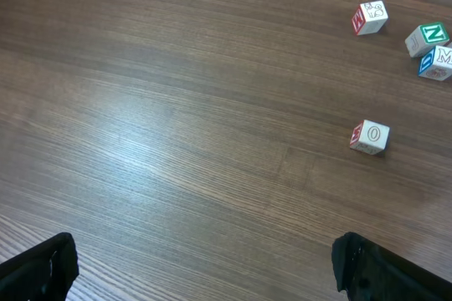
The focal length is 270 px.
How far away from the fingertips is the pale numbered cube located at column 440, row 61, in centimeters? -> 42.7 centimeters
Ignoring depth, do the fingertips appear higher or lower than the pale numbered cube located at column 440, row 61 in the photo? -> lower
